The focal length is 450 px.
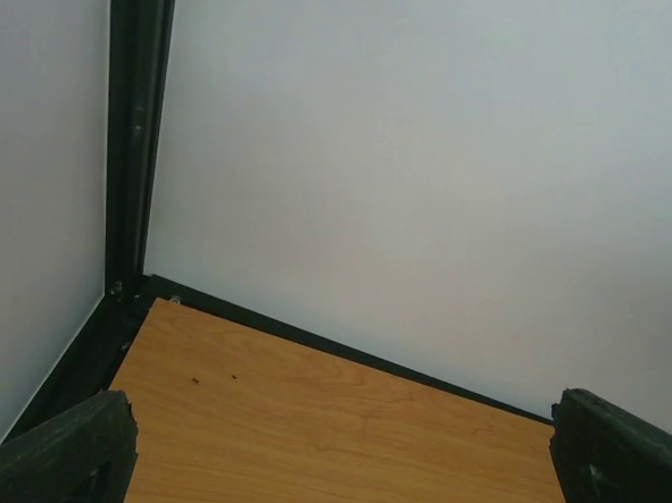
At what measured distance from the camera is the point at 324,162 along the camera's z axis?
14.48 inches

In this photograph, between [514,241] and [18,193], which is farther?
[514,241]

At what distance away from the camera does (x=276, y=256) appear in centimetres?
44.7

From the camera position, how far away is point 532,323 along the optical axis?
1.493ft

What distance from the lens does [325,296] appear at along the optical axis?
18.78 inches

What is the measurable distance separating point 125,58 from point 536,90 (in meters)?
0.283

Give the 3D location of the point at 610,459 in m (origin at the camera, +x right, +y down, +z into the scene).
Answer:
(0.047, 0.035, 0.075)

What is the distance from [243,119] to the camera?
0.353 meters

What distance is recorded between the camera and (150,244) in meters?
0.462

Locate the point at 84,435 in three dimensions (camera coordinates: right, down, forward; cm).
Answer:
(-4.4, 3.2, 7.7)

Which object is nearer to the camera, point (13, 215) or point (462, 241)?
point (13, 215)

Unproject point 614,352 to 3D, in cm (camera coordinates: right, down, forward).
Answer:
(29.4, 10.7, 46.4)

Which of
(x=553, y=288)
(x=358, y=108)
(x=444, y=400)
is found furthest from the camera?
(x=444, y=400)

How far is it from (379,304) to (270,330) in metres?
0.127

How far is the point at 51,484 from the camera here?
6.9 centimetres

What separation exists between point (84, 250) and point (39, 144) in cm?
14.7

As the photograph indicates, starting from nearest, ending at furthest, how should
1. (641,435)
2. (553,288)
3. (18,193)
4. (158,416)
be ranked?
1. (641,435)
2. (18,193)
3. (158,416)
4. (553,288)

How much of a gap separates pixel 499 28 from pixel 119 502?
1.016 feet

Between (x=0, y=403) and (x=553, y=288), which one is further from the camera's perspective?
(x=553, y=288)

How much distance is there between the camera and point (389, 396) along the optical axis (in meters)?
0.484

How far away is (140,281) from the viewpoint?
0.484 meters

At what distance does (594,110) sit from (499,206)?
0.097m

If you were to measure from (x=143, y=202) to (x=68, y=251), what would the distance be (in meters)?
0.078
